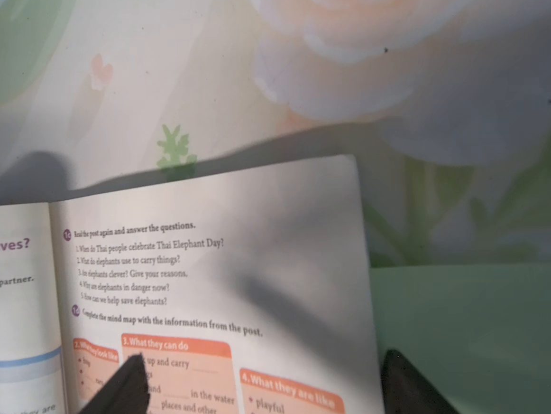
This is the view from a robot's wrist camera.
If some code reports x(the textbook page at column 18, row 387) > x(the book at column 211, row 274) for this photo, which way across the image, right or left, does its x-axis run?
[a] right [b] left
b
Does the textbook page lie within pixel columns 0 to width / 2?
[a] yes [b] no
a
